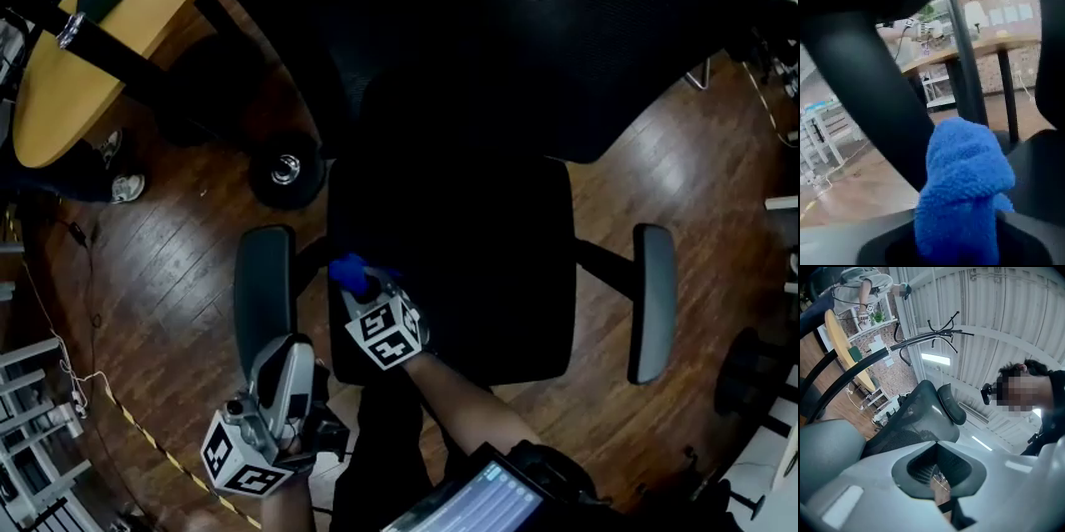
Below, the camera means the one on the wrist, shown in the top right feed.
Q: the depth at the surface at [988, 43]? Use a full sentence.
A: Along the camera's viewing axis, the surface at [988, 43] is 51.3 centimeters out.
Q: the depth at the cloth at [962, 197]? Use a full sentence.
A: Along the camera's viewing axis, the cloth at [962, 197] is 7.0 centimeters out.
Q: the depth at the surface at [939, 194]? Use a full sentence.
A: Along the camera's viewing axis, the surface at [939, 194] is 7.4 centimeters out.
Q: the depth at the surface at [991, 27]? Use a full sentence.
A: Along the camera's viewing axis, the surface at [991, 27] is 226.9 centimeters out.
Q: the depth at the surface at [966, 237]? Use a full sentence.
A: Along the camera's viewing axis, the surface at [966, 237] is 6.7 centimeters out.
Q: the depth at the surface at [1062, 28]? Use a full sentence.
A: Along the camera's viewing axis, the surface at [1062, 28] is 11.2 centimeters out.
